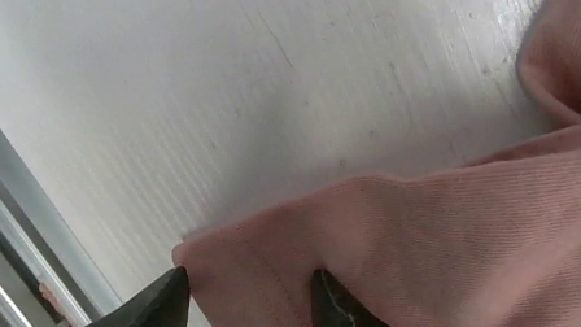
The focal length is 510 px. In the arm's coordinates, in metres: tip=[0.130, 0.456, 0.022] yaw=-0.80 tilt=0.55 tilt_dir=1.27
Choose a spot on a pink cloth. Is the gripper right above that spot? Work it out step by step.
Pink cloth: pixel (536, 257)
Going straight down, the gripper lands at: (250, 280)
Error right in the picture ≈ 0.073 m
Error up in the picture ≈ 0.023 m
Picture right, in the arm's axes = (cos(yaw), sin(yaw)) = (cos(-0.80), sin(-0.80)) = (0.697, -0.717)
Picture up, in the arm's axes = (-sin(yaw), cos(yaw)) = (0.717, 0.697)
Move = error right * picture right + error up * picture up = 0.073 * (0.697, -0.717) + 0.023 * (0.717, 0.697) = (0.067, -0.036) m
Goal = tip + move = (0.130, 0.456) + (0.067, -0.036) = (0.197, 0.420) m
Distance to move = sqrt(0.067^2 + (-0.036)^2) = 0.076 m
Lined up (within 0.02 m)? 0.076 >= 0.02, so no
